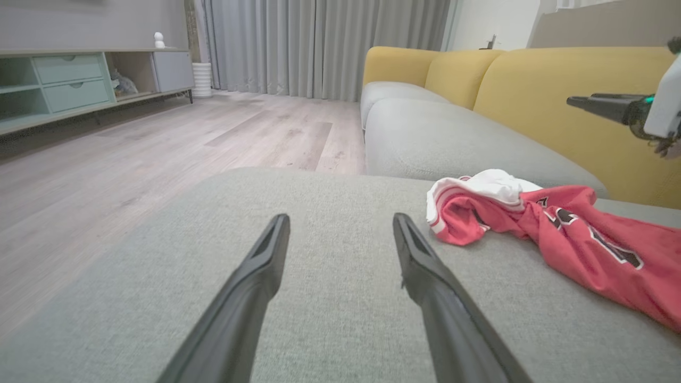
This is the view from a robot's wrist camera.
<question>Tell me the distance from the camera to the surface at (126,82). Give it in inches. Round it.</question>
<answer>76</answer>
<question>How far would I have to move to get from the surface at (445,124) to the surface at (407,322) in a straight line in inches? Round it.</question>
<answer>33</answer>
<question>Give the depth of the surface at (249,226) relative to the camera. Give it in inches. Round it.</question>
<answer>11</answer>
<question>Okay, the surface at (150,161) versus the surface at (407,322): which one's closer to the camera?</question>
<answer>surface at (407,322)</answer>
